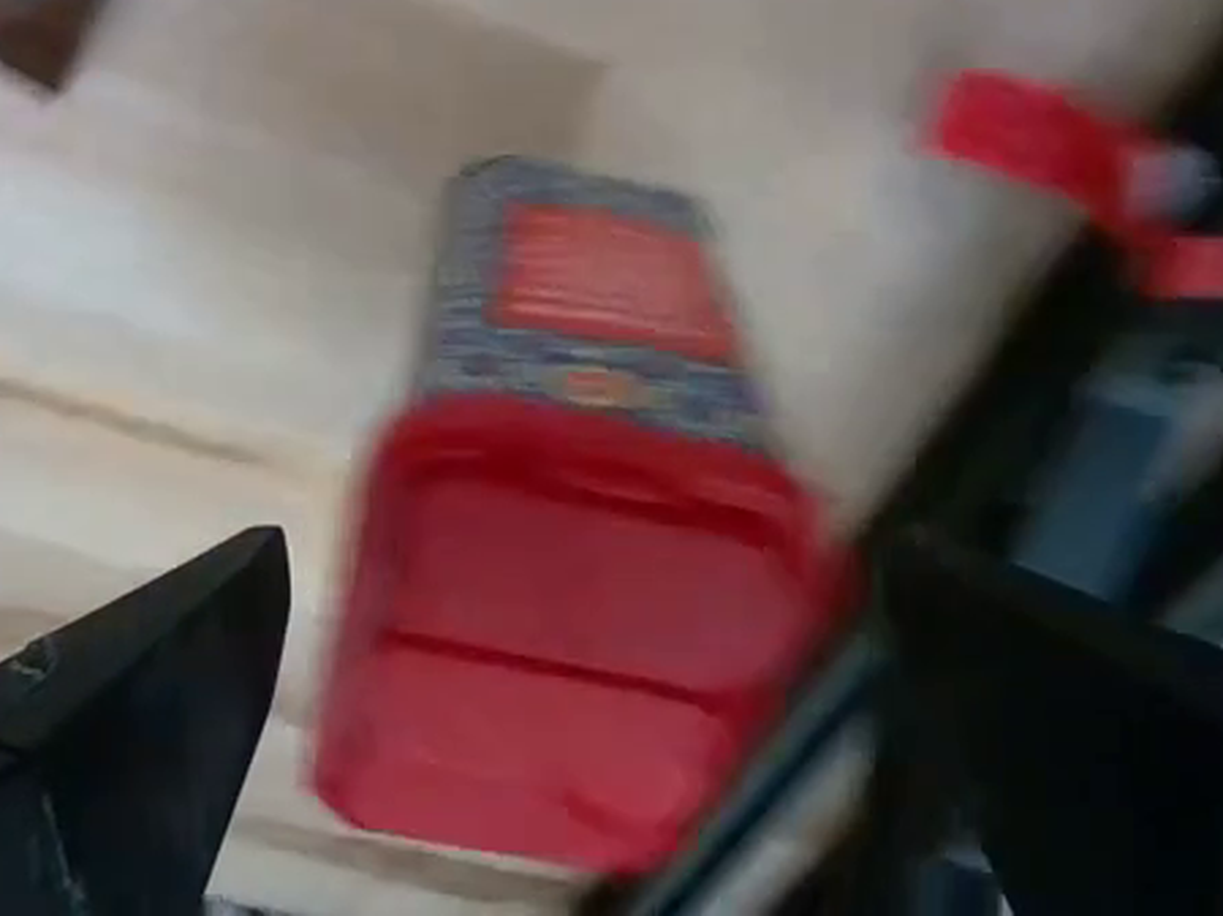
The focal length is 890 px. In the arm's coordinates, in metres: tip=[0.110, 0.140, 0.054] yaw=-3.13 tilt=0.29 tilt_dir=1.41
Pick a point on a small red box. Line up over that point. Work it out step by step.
Small red box: pixel (580, 577)
Going straight down, the gripper lands at: (605, 572)
Offset right in the image ≈ -0.004 m
Offset up in the image ≈ 0.017 m
Image right, in the arm's axes = (cos(yaw), sin(yaw)) = (cos(-3.13), sin(-3.13)) = (-1.000, -0.012)
Image up, in the arm's axes = (-sin(yaw), cos(yaw)) = (0.012, -1.000)
Move = offset right × image right + offset up × image up = -0.004 × (-1.000, -0.012) + 0.017 × (0.012, -1.000) = (0.004, -0.017) m
Target = tip + move = (0.110, 0.140) + (0.004, -0.017) = (0.114, 0.123) m
Length of the move = √(0.004² + (-0.017)²) = 0.017 m
Lined up before moving (within 0.02 m)? 0.017 < 0.02, so yes
